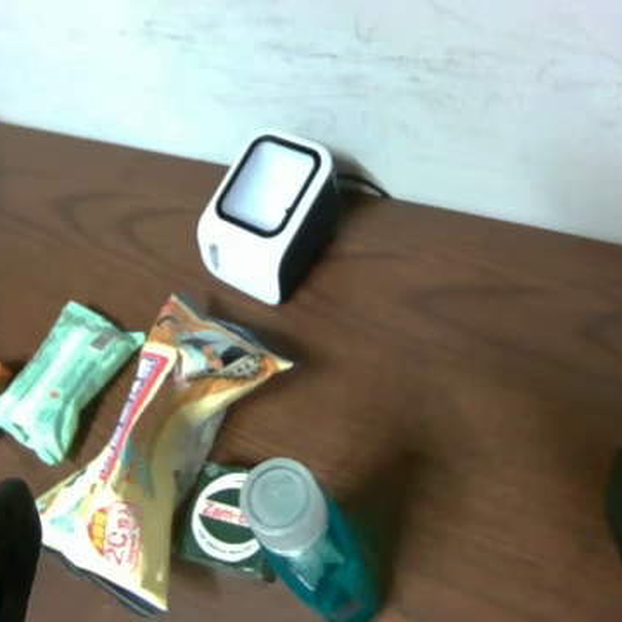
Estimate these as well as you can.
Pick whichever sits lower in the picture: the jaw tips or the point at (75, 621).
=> the point at (75, 621)
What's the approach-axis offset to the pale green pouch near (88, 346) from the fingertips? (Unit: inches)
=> 12.8
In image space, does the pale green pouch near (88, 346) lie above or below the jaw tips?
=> above
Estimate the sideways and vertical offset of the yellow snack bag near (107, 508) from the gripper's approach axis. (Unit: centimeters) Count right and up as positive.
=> (-11.4, -16.8)
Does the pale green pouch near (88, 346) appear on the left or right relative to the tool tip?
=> left
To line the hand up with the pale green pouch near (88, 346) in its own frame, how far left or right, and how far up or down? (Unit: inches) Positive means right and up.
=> (-6.9, -5.7)
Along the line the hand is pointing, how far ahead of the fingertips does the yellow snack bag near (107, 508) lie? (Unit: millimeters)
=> 173
